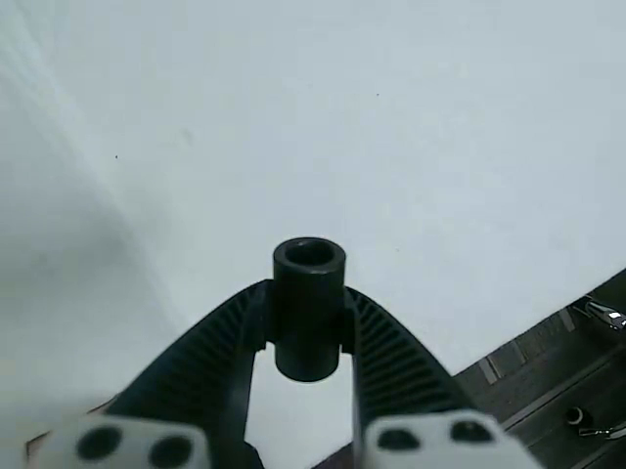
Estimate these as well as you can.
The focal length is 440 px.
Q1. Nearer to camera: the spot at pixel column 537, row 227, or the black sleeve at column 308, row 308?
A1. The black sleeve at column 308, row 308.

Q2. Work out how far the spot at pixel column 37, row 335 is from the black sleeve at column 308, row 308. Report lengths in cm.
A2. Approximately 18.0 centimeters.

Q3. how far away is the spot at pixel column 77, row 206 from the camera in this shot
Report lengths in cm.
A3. Approximately 22.0 centimeters.

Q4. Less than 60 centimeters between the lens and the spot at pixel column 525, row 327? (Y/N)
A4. Y.

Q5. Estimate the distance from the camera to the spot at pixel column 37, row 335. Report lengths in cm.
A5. Approximately 22.8 centimeters.

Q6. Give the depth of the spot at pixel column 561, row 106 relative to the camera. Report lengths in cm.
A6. Approximately 24.0 centimeters.

